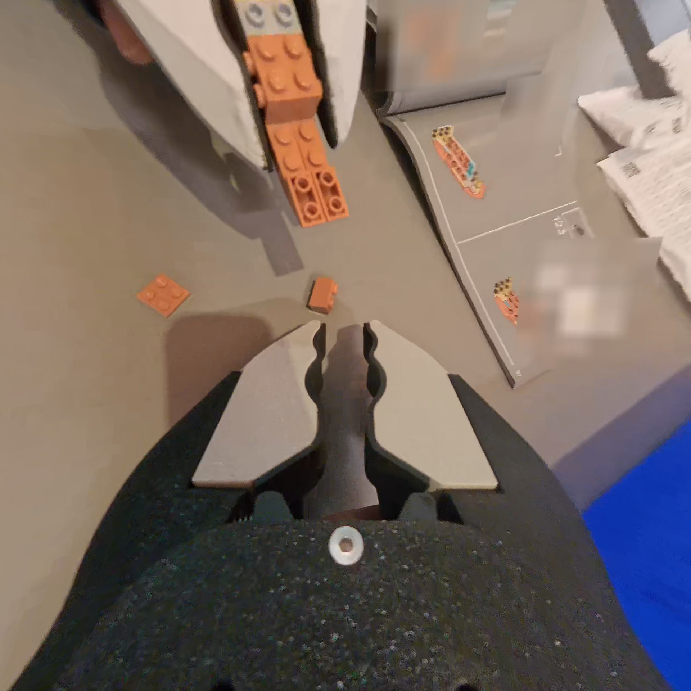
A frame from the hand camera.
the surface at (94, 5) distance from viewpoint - 9.2cm
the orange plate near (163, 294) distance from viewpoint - 13.8cm
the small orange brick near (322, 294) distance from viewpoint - 15.0cm
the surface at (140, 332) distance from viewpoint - 13.6cm
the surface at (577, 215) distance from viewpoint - 21.3cm
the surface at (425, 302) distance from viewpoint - 17.4cm
